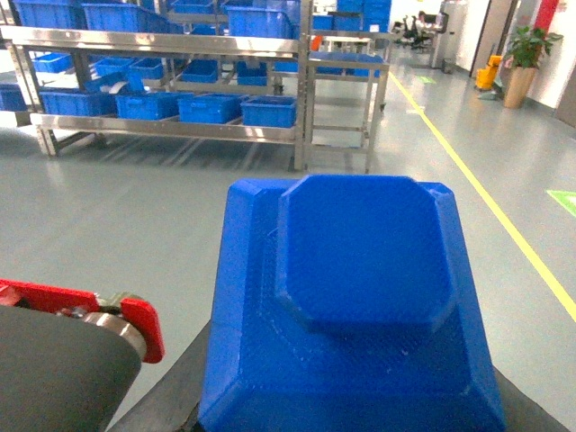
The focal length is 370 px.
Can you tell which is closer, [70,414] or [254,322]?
[254,322]

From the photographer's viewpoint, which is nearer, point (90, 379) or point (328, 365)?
point (328, 365)

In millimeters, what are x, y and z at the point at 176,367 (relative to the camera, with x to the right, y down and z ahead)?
(-23, 27, 69)

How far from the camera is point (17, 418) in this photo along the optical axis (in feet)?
0.96

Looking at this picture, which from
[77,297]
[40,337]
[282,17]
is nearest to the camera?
[40,337]

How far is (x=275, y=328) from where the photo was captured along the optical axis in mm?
61

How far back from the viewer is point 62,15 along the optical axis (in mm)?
2199

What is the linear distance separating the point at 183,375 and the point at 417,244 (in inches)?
1.90

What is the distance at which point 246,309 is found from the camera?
0.06 m

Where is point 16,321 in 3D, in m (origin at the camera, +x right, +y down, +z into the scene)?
(-0.274, 0.095, 0.355)

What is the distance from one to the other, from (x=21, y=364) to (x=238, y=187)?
14.13 inches

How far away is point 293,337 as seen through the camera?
0.06 meters

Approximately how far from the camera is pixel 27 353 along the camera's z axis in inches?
12.85

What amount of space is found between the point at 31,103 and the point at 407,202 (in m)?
3.23

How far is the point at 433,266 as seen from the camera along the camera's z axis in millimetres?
60

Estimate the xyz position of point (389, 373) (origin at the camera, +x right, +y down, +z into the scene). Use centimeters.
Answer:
(1.6, 2.5, 6.2)

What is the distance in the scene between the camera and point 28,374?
0.32 metres

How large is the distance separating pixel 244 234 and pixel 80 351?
0.36 meters

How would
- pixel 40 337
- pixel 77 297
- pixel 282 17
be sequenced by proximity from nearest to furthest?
pixel 40 337 → pixel 77 297 → pixel 282 17

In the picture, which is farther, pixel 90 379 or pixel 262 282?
pixel 90 379

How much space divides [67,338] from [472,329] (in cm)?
38.8

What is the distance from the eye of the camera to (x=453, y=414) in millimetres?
61
